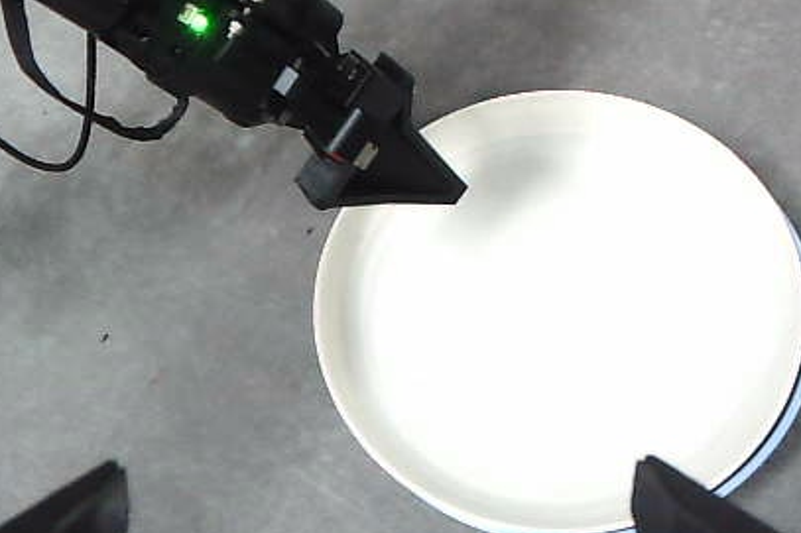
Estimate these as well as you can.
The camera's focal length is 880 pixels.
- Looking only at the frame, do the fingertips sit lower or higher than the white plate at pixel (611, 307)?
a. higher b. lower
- b.
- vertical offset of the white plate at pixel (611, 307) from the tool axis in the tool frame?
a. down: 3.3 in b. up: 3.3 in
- a.
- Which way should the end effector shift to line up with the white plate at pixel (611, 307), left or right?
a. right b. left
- a.
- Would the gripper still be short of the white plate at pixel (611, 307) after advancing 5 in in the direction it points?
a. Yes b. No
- a.
